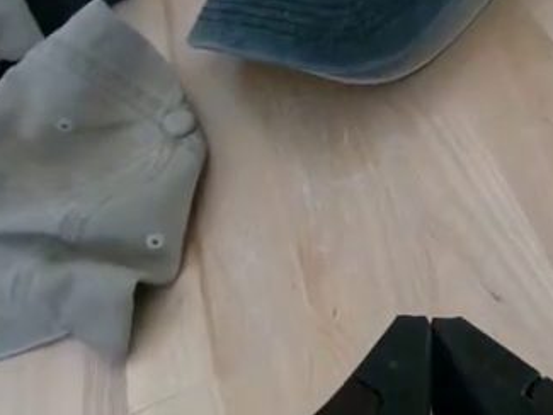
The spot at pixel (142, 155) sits 313 mm from the camera.
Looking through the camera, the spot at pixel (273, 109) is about 305 mm away.
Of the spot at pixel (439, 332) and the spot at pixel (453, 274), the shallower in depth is the spot at pixel (439, 332).
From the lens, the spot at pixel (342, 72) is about 251 mm away.
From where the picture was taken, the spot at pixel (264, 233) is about 265 mm away.
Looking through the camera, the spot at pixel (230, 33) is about 277 mm away.
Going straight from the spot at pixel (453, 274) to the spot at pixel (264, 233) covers 95 mm.
